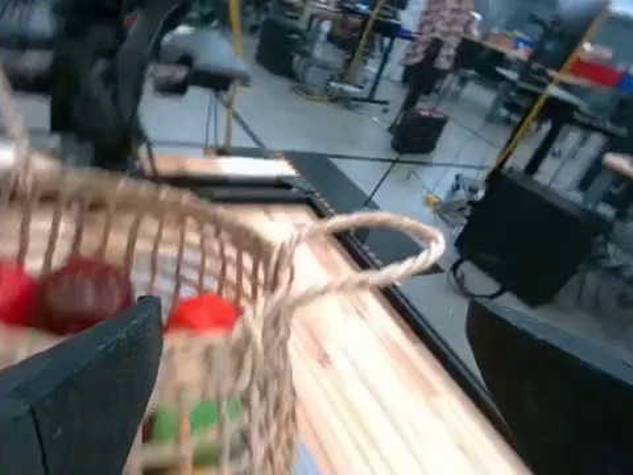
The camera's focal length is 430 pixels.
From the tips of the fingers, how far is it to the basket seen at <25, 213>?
34.1 cm
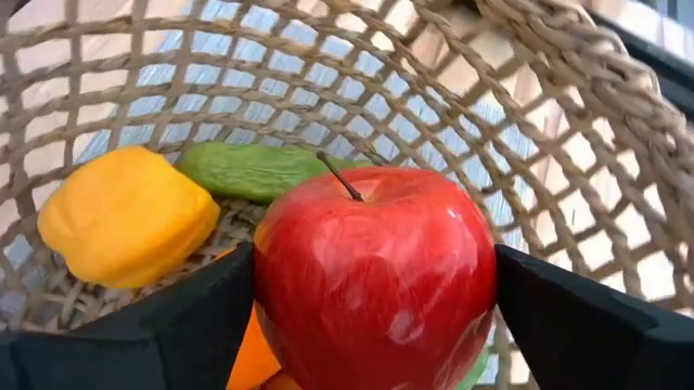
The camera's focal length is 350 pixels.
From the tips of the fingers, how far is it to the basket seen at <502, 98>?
13.4 cm
